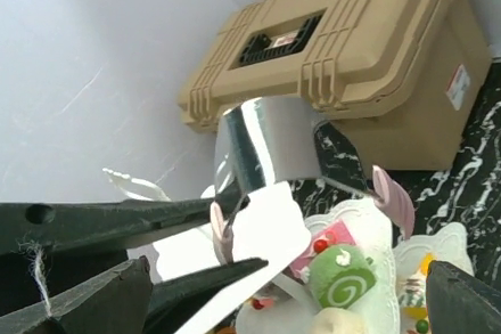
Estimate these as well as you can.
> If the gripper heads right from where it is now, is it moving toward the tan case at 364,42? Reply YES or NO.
YES
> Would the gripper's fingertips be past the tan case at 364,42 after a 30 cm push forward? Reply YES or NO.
NO
